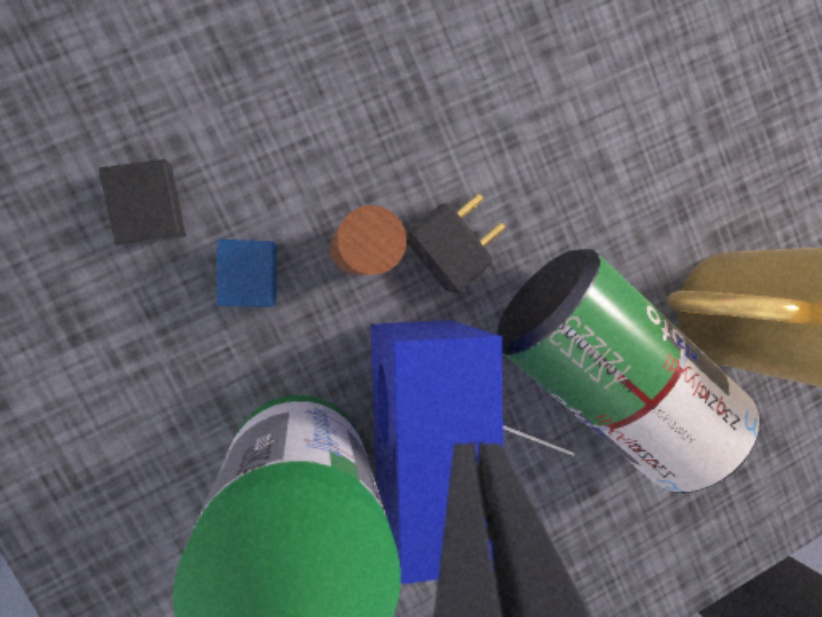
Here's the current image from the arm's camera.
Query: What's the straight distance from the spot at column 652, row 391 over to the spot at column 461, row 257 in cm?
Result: 10.8
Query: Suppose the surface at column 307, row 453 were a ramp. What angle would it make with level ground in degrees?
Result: 90
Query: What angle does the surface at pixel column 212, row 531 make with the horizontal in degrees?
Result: 58
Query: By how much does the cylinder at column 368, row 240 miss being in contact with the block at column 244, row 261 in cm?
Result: 2.6
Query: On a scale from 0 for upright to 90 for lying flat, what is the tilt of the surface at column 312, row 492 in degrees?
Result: 32
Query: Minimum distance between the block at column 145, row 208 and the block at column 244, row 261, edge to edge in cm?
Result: 1.9
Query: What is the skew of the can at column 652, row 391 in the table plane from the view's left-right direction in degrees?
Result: 40
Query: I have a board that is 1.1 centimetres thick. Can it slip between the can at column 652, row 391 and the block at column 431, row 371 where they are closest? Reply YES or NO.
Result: YES
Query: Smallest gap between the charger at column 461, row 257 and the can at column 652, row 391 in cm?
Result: 2.4
